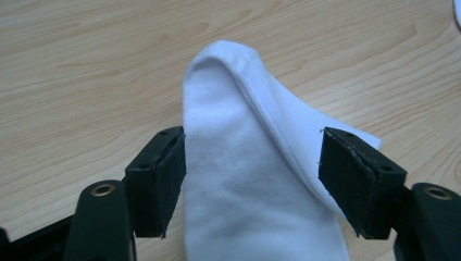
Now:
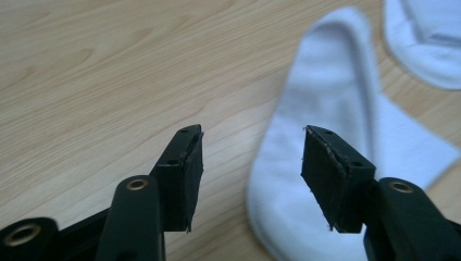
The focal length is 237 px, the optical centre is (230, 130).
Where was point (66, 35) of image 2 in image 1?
[186, 13]
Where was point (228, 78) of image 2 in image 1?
[319, 47]
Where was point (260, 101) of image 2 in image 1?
[347, 64]
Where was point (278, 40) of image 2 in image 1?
[357, 21]
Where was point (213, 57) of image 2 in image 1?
[304, 31]
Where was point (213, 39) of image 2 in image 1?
[302, 19]
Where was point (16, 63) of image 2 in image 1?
[154, 31]
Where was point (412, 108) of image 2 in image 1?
out of view
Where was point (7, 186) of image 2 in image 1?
[165, 109]
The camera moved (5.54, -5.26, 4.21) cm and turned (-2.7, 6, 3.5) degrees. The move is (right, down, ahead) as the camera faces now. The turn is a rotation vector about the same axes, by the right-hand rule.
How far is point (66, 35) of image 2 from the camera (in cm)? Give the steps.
Same point in image 1: (186, 13)
Lens distortion: small
Without the rotation = (186, 13) rotated by (2.7, -6, -3.5) degrees = (150, -1)
Parallax in x = 150 - 66 = 84 px
Pixels from centre = 150 - 230 = -80 px
Depth = (focal length × move right - pixels from centre × move ahead) / parallax = (237 × 5.54 - (-80) × 4.21) / 84 = (1312.98 - (-336.8)) / 84 = 1649.78 / 84 = 19.6 cm
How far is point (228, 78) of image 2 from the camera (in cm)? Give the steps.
Same point in image 1: (319, 47)
Lens distortion: small
Without the rotation = (319, 47) rotated by (2.7, -6, -3.5) degrees = (288, 33)
Parallax in x = 288 - 228 = 60 px
Pixels from centre = 288 - 230 = 58 px
Depth = (focal length × move right - pixels from centre × move ahead) / parallax = (237 × 5.54 - 58 × 4.21) / 60 = (1312.98 - 244.18) / 60 = 1068.8 / 60 = 17.8 cm
